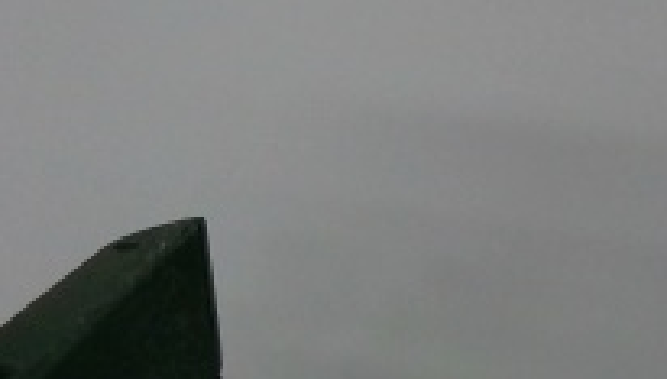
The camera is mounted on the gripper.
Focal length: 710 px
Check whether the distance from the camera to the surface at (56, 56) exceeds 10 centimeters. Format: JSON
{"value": true}
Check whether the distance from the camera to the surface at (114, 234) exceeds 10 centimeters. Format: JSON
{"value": true}
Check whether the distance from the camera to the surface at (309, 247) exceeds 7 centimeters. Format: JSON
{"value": true}
